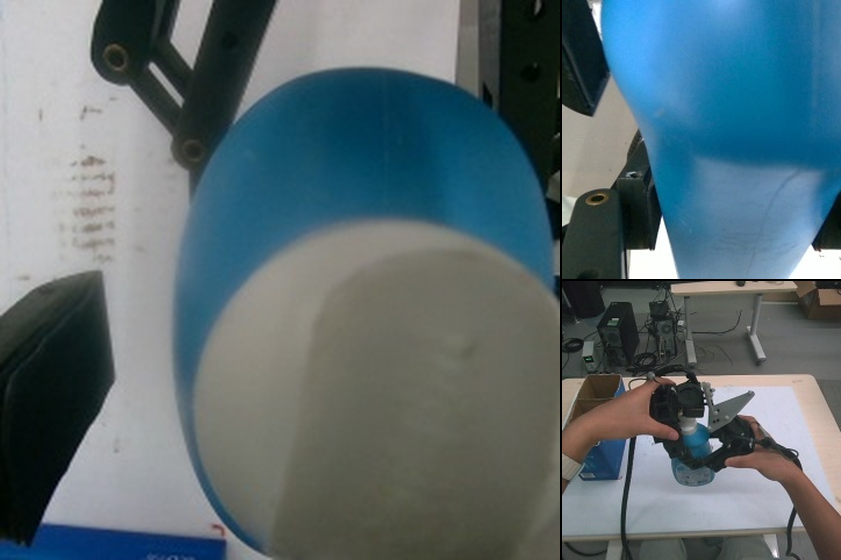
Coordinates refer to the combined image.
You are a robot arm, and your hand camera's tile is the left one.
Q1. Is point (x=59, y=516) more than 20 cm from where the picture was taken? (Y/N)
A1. Y

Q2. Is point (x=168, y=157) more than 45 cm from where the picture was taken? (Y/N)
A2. N

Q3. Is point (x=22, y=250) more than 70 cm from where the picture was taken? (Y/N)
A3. N

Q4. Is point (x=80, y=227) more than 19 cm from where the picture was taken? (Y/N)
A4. Y

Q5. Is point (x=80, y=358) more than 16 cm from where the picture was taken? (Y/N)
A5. N

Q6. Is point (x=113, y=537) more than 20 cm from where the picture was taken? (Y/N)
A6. Y

